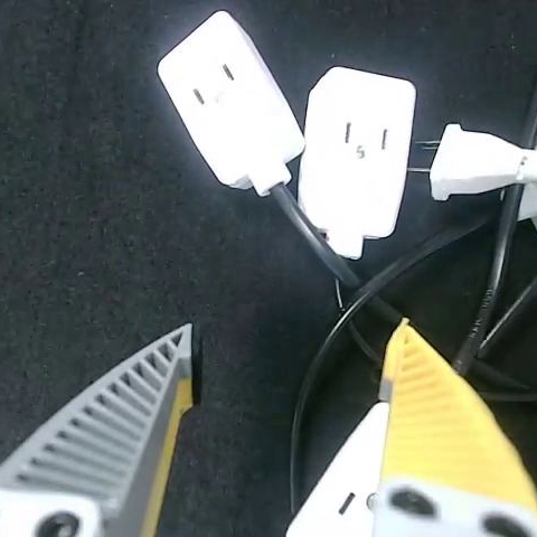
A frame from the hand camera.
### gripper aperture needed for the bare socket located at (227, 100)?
approx. 3.1 cm

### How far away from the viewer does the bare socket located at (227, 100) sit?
approx. 15.7 cm

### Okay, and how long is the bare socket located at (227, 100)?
approx. 5.4 cm

